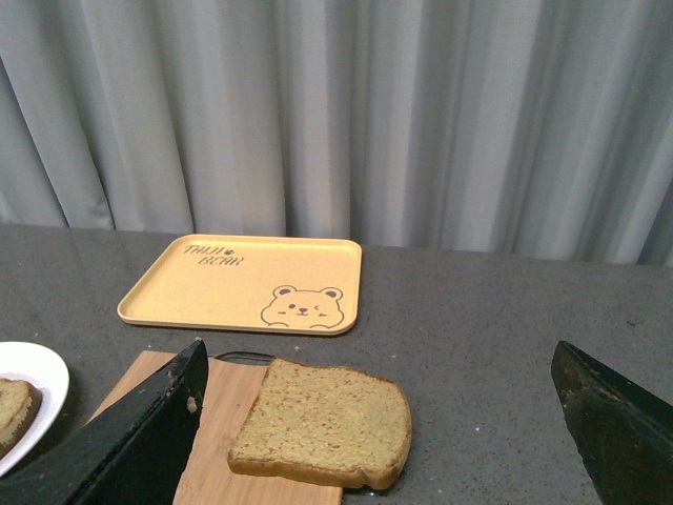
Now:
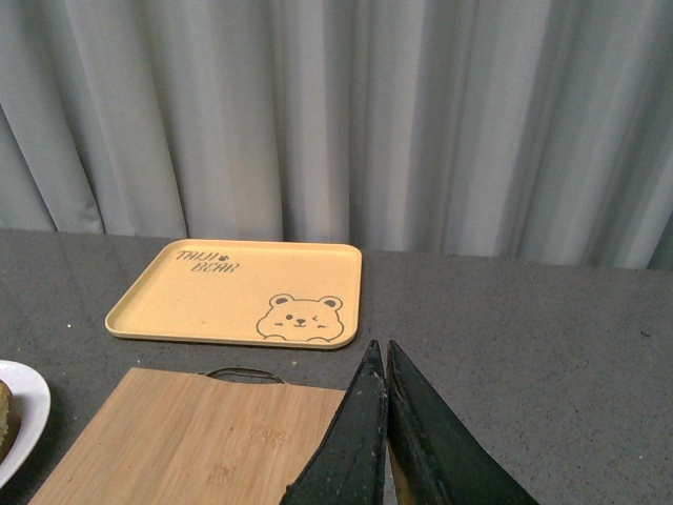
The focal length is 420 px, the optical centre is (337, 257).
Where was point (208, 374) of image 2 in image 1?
[216, 356]
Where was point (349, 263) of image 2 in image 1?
[349, 257]
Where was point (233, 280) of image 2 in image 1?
[239, 272]
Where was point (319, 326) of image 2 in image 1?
[320, 315]
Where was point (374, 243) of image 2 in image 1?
[374, 239]
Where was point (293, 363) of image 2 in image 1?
[296, 348]
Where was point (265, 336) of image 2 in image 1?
[269, 323]
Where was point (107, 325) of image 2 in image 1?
[120, 313]
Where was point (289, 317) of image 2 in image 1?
[292, 306]
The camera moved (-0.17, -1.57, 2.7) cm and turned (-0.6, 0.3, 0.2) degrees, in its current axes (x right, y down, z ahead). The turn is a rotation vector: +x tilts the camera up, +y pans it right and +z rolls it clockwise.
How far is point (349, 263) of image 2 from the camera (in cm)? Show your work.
In image 1: (349, 257)
Lens distortion: small
With the camera's turn undone = (349, 257) rotated by (0.6, -0.3, -0.2) degrees = (347, 253)
Parallax in y = 253 - 263 = -10 px
Pixels from centre = 253 - 257 = -4 px
Depth = (focal length · move down - pixels from centre · move ahead) / parallax = (420 · (-1.57) - (-4) · 2.7) / (-10) = (-659.4 - (-10.8)) / (-10) = -648.6 / (-10) = 64.9 cm
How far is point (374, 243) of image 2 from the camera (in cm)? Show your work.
In image 1: (374, 239)
Lens distortion: small
With the camera's turn undone = (374, 239) rotated by (0.6, -0.3, -0.2) degrees = (372, 234)
Parallax in y = 234 - 243 = -9 px, too small to triangulate
Depth ≈ 71.8 cm
